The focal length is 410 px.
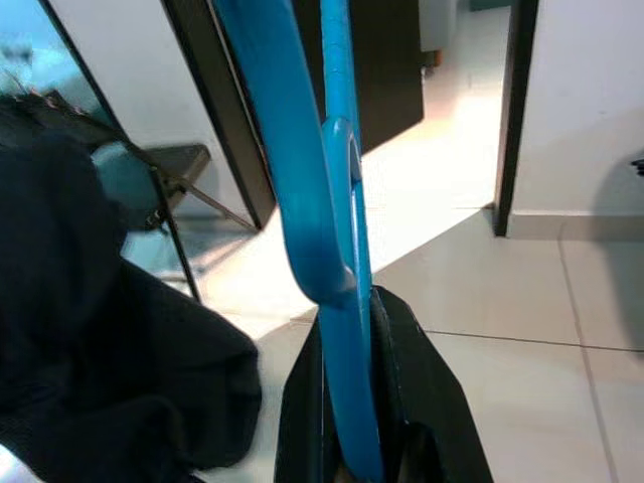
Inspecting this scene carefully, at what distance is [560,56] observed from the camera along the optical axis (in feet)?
2.892

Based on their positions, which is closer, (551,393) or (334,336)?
(334,336)

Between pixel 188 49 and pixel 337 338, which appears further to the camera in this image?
pixel 188 49

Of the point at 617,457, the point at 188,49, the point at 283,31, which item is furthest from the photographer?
the point at 188,49

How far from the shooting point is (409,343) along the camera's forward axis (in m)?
0.077

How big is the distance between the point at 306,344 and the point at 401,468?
0.027 metres

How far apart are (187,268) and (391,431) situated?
1.077 m

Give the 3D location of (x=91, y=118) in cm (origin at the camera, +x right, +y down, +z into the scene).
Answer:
(-47.7, -24.8, 84.8)

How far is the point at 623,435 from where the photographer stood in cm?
77.5

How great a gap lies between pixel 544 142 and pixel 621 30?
0.266 metres

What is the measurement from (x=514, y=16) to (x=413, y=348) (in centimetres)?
102.6

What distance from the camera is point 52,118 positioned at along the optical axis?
0.832m

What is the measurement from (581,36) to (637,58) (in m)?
0.124

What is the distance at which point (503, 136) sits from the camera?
1063 millimetres

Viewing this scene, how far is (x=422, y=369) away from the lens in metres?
0.072

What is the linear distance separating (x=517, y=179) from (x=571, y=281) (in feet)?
0.976

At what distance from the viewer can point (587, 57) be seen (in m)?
0.869

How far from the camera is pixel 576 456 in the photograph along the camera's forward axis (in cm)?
76.6

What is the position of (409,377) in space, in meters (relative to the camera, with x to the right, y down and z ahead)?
(0.015, 0.024, 0.069)

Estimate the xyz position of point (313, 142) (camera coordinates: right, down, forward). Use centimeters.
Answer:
(-0.1, -1.3, 5.4)

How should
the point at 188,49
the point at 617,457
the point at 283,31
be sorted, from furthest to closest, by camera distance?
the point at 188,49 → the point at 617,457 → the point at 283,31

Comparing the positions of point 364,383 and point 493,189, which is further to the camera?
point 493,189

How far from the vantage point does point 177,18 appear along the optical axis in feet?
3.227
